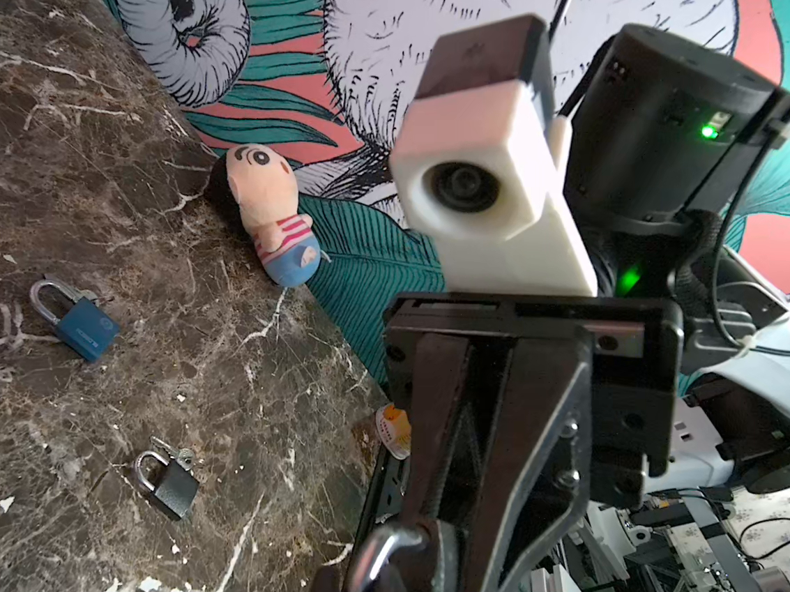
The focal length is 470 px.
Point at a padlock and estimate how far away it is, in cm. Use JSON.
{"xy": [86, 327], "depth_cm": 34.6}
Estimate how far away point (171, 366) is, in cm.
41.2
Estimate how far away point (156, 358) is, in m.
0.404
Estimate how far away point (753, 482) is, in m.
0.373
